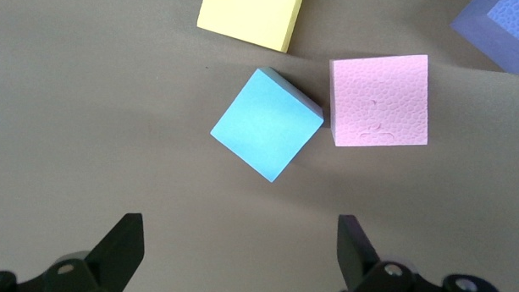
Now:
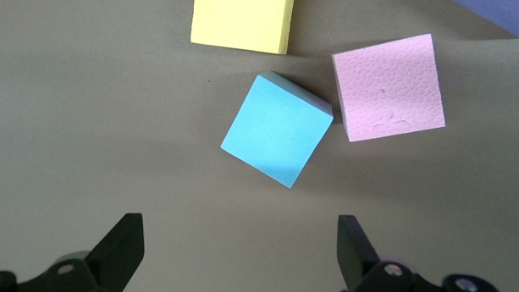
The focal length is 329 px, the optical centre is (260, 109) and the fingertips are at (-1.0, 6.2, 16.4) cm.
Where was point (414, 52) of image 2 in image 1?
[409, 70]
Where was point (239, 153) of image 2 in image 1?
[227, 142]
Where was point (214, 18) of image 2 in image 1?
[221, 6]
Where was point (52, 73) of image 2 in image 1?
[48, 34]
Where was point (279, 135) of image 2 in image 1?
[268, 130]
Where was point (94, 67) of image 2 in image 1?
[93, 35]
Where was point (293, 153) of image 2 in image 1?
[280, 149]
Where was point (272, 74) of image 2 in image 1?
[270, 70]
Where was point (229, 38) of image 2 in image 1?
[235, 28]
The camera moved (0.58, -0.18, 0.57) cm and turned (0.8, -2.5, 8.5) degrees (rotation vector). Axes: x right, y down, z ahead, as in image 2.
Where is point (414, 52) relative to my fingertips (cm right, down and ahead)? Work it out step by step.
In image 1: (409, 70)
Lens distortion: small
Without the rotation = (409, 70) rotated by (-0.8, 2.5, -8.5) degrees = (419, 51)
Disparity in x = 419 - 414 = 5 px, too small to triangulate
Estimated depth ≈ 20.5 cm
Right of the camera = (x - centre x) × depth / focal length = (414 - 260) × 20.5 / 329 = 9.6 cm
Down from the camera = (y - centre y) × depth / focal length = (52 - 109) × 20.5 / 329 = -3.6 cm
Offset = (right, down, depth) - fingertips = (9.6, -3.6, 20.5) - (-1.0, 6.2, 16.4) = (10.6, -9.8, 4.1) cm
Between the fingers? no
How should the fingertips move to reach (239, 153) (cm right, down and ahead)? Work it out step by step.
In image 1: (227, 142)
Lens distortion: small
Without the rotation = (227, 142) rotated by (-0.8, 2.5, -8.5) degrees = (247, 150)
Disparity in x = 247 - 239 = 8 px, too small to triangulate
Estimated depth ≈ 23.3 cm
Right of the camera = (x - centre x) × depth / focal length = (239 - 260) × 23.3 / 329 = -1.5 cm
Down from the camera = (y - centre y) × depth / focal length = (153 - 109) × 23.3 / 329 = 3.1 cm
Offset = (right, down, depth) - fingertips = (-1.5, 3.1, 23.3) - (-1.0, 6.2, 16.4) = (-0.5, -3.1, 6.9) cm
Between the fingers? no
